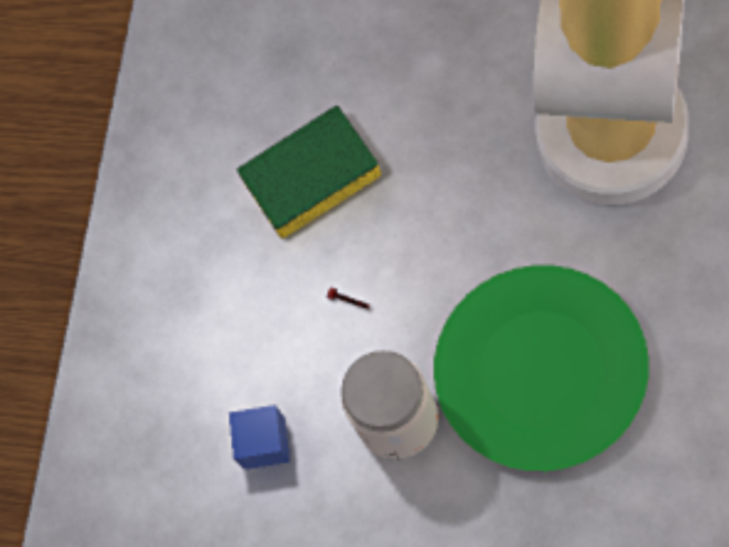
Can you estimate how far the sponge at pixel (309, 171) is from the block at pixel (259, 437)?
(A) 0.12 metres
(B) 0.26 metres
B
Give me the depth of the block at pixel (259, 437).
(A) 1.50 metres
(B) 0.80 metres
A
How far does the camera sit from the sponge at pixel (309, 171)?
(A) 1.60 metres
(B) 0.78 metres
A
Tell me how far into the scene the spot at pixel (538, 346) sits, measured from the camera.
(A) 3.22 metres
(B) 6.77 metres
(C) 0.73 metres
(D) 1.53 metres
D
